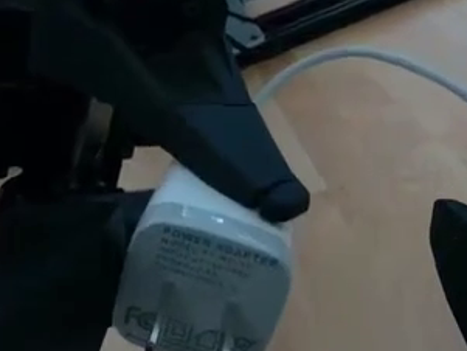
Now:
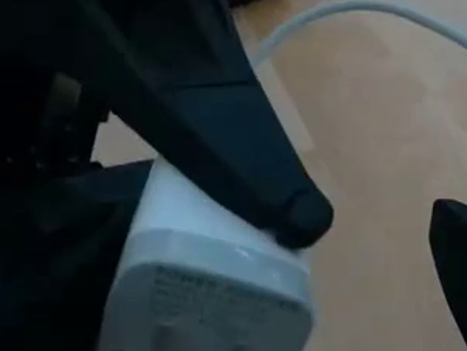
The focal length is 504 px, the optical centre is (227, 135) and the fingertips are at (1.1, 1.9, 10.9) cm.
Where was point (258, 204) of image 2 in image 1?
[246, 185]
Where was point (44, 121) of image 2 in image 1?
[77, 149]
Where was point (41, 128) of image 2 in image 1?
[75, 154]
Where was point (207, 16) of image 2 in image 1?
[211, 53]
